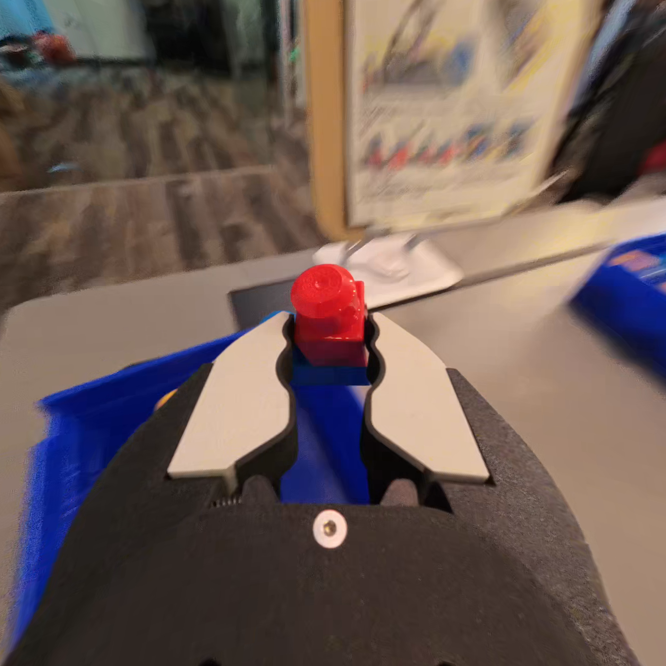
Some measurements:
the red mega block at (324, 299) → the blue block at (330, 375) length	2.0 inches
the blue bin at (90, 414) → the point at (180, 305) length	8.4 inches
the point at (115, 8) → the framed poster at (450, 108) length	270.1 inches
